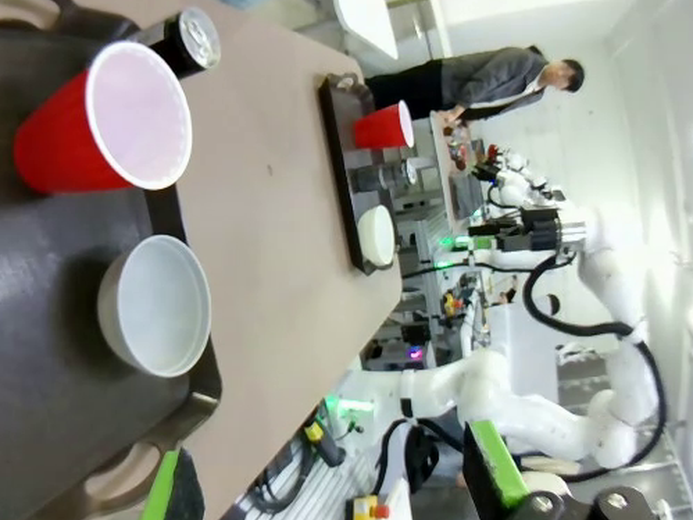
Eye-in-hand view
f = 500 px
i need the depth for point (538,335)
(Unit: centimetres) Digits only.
251.1

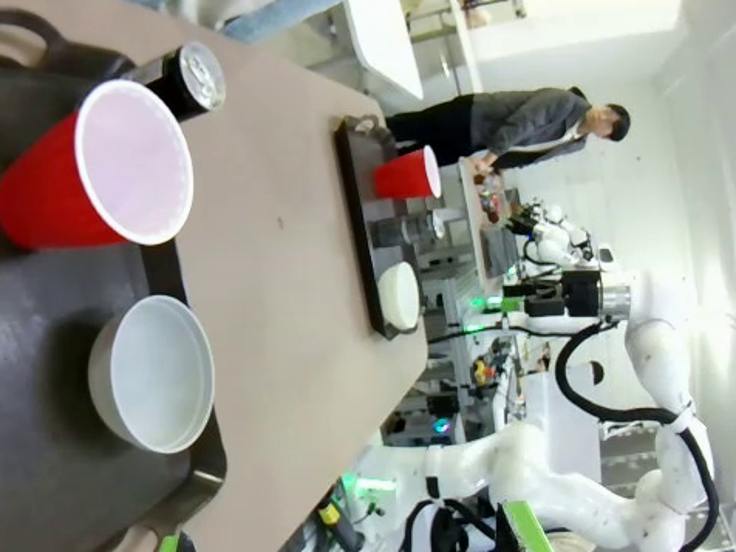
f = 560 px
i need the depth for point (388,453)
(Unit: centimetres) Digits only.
113.9

